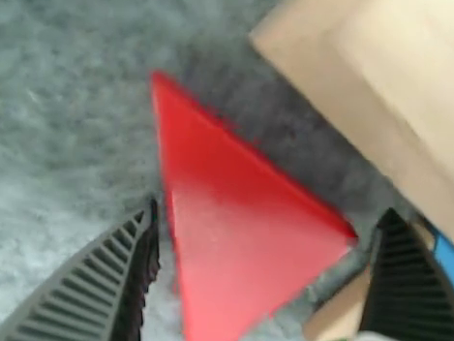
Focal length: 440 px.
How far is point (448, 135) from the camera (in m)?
0.12
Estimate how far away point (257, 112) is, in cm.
11.3
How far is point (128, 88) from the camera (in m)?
0.11
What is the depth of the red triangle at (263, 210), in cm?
11.2
